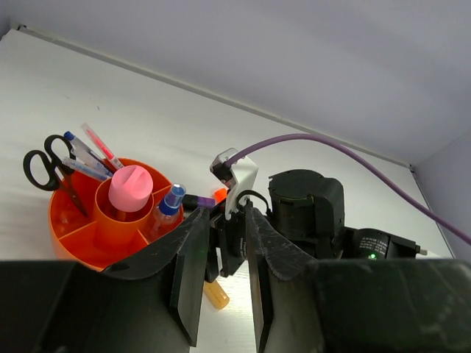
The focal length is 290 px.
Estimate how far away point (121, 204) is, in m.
0.29
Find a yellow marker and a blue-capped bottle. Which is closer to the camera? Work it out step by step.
Yellow marker: at (213, 290), depth ≈ 41.5 cm
Blue-capped bottle: at (164, 216), depth ≈ 34.4 cm
Compare the depths: 34.4 < 41.5
Closer: blue-capped bottle
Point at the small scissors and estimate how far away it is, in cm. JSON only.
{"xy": [54, 184], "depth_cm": 31.4}
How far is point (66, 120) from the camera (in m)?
0.47
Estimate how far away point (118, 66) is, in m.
0.65
